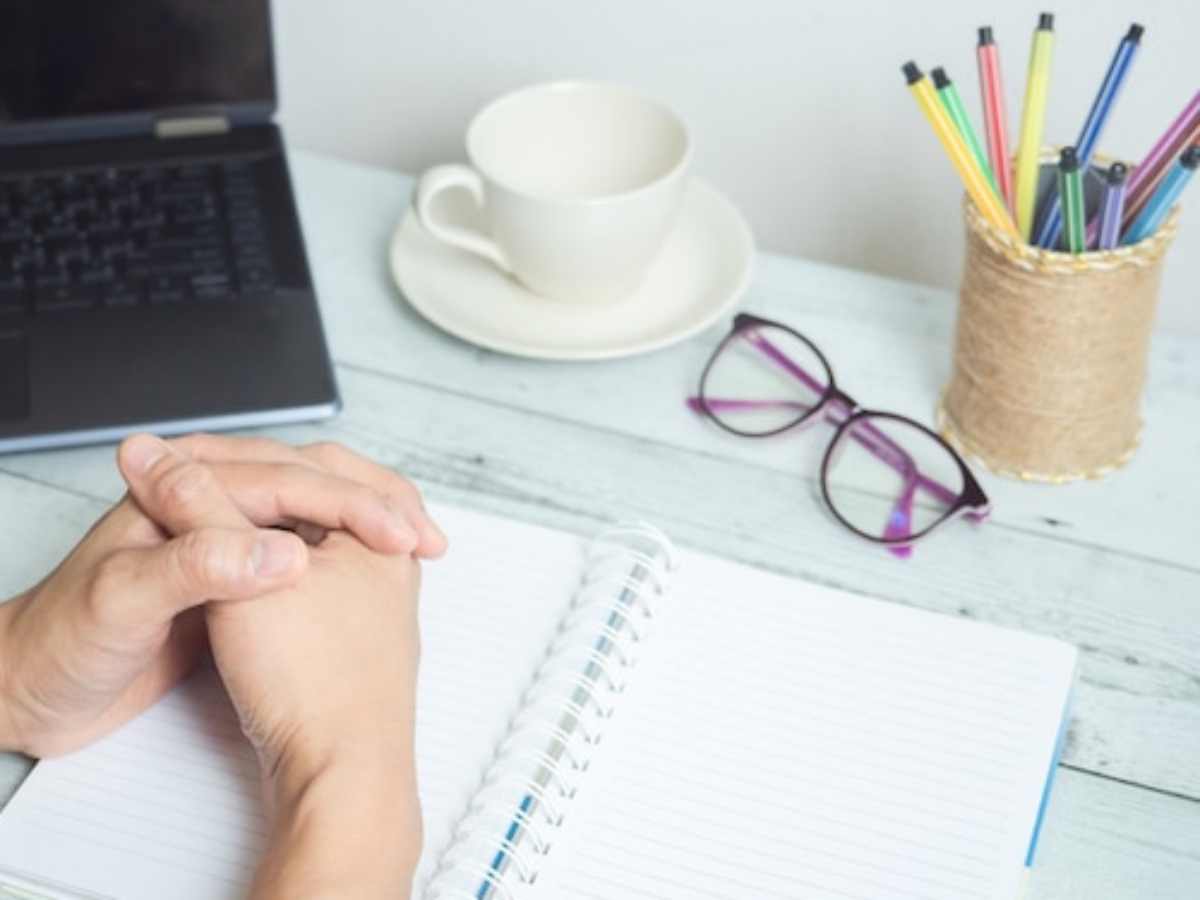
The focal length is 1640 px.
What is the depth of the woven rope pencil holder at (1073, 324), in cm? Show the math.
Edges: (1176, 214), (958, 448)
Real size parallel to the image plane ~ 15.3 cm
Size in the image = sqrt((1176 - 958)**2 + (448 - 214)**2) = 320 px
Depth = focal length * real size / size in the image = 1640 * 15.3 / 320 = 78.4 cm
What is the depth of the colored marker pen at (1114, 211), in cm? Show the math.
Edges: (1118, 162), (1106, 250)
Real size parallel to the image plane ~ 4.0 cm
Size in the image = sqrt((1118 - 1106)**2 + (250 - 162)**2) = 89 px
Depth = focal length * real size / size in the image = 1640 * 4.0 / 89 = 73.7 cm
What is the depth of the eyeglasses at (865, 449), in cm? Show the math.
Edges: (724, 335), (977, 519)
Real size parallel to the image plane ~ 16.3 cm
Size in the image = sqrt((977 - 724)**2 + (519 - 335)**2) = 313 px
Depth = focal length * real size / size in the image = 1640 * 16.3 / 313 = 85.4 cm
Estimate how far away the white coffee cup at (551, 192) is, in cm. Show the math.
Edges: (469, 124), (667, 236)
Real size parallel to the image plane ~ 12.8 cm
Size in the image = sqrt((667 - 469)**2 + (236 - 124)**2) = 227 px
Depth = focal length * real size / size in the image = 1640 * 12.8 / 227 = 92.5 cm
